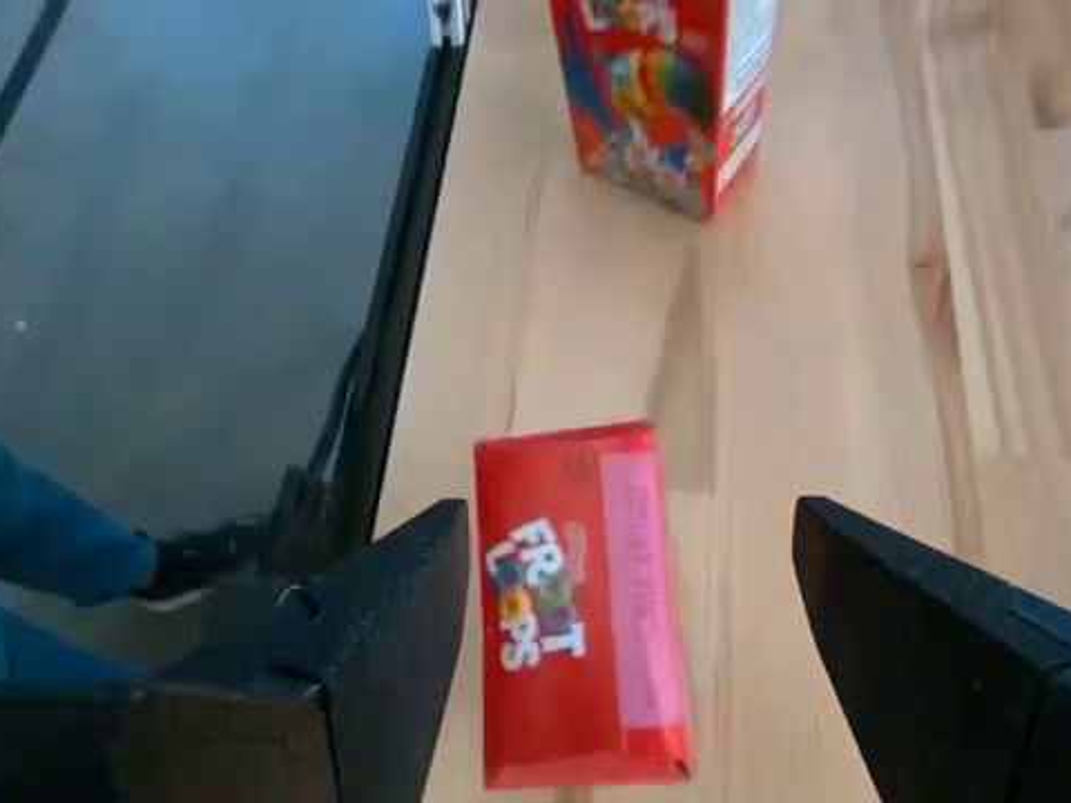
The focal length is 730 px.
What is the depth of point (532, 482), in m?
0.16
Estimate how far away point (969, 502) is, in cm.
26.1
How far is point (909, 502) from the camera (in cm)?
26.4
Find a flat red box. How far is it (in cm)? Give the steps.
Location: (576, 601)
Opposite edges: (480, 609), (672, 602)
Apparent size = √((672 − 480)² + (609 − 602)²) = 192 px
Physical size ≈ 3.9 cm
Distance from the camera = focal length × physical size ÷ apparent size = 730 × 3.9 ÷ 192 = 14.8 cm
